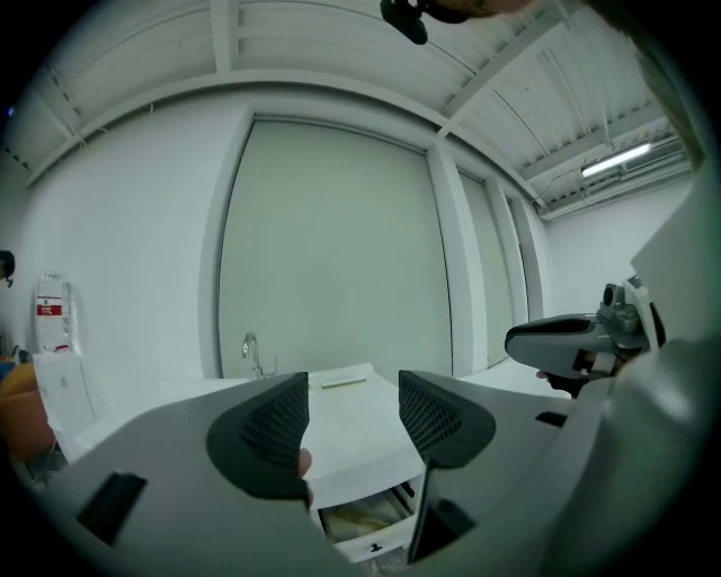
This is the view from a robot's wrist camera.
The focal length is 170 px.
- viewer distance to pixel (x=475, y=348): 1.039 m
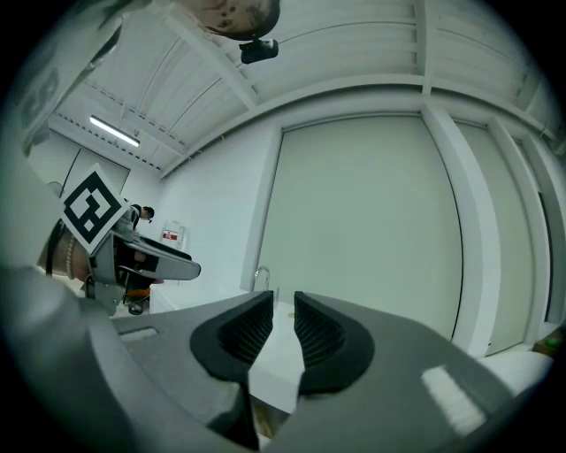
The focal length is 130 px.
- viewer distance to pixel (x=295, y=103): 1.213 m
